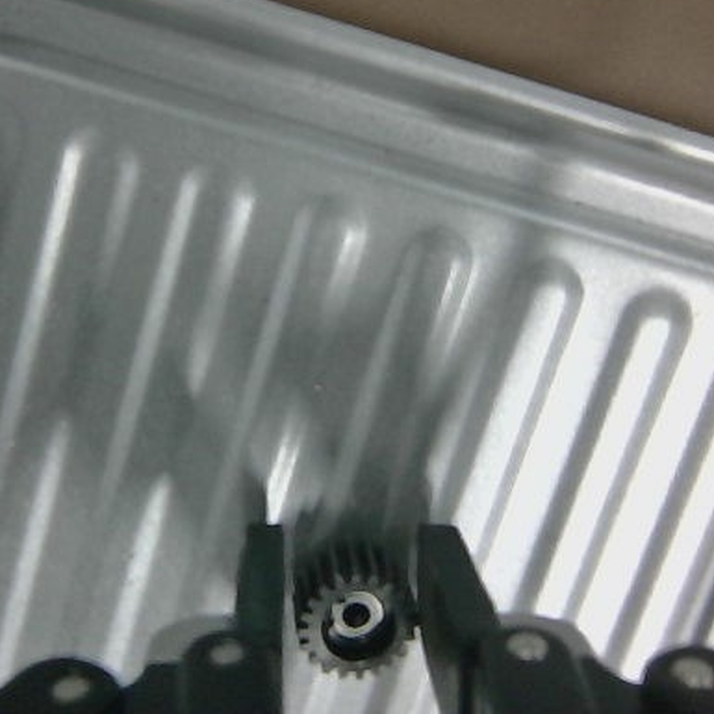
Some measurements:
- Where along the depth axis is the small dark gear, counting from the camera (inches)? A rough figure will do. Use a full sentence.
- The camera's distance to the small dark gear comes out to 6 in.
